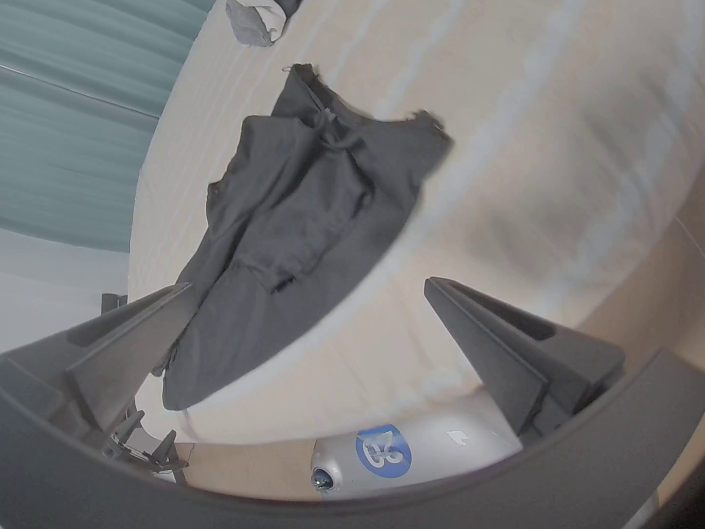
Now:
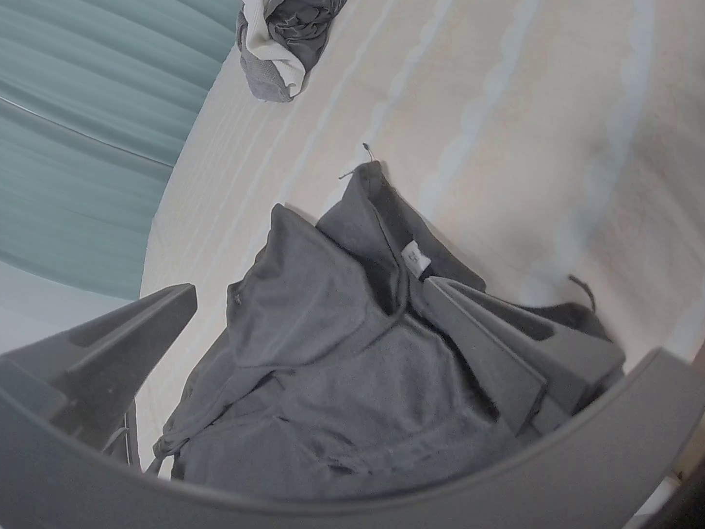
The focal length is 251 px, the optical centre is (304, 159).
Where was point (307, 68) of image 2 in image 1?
[288, 15]
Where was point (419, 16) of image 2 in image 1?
out of view
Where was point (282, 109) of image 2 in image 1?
[263, 52]
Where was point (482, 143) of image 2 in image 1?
[421, 73]
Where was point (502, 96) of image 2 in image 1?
[443, 36]
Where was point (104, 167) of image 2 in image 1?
[91, 122]
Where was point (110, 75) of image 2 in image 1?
[95, 28]
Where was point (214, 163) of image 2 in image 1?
[201, 108]
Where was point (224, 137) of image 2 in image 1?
[211, 83]
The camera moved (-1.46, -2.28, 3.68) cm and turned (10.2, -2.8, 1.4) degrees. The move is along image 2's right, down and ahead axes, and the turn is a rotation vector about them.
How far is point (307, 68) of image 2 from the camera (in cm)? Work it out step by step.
In image 1: (288, 15)
Lens distortion: too large to triangulate
Estimated depth ≈ 33.6 cm
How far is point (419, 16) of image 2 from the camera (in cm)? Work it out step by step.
In image 1: out of view, so can't triangulate
Estimated depth ≈ 19.9 cm
